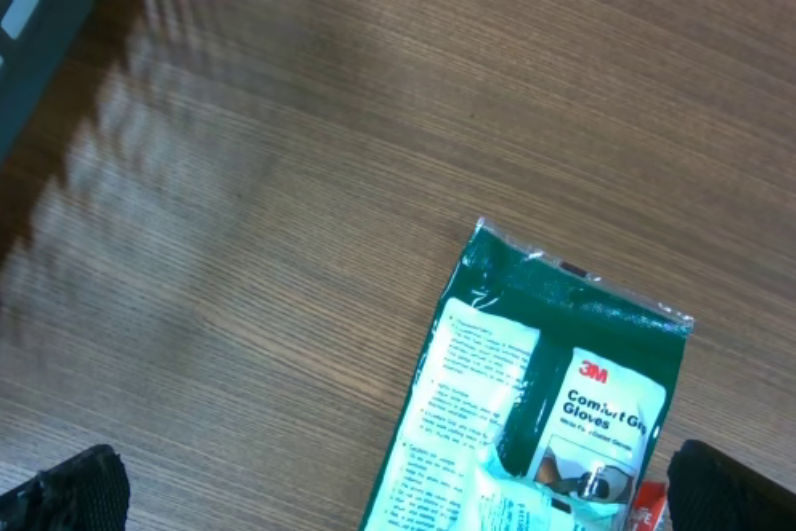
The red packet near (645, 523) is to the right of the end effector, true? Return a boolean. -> True
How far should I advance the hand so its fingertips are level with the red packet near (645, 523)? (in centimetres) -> Around 10.8 centimetres forward.
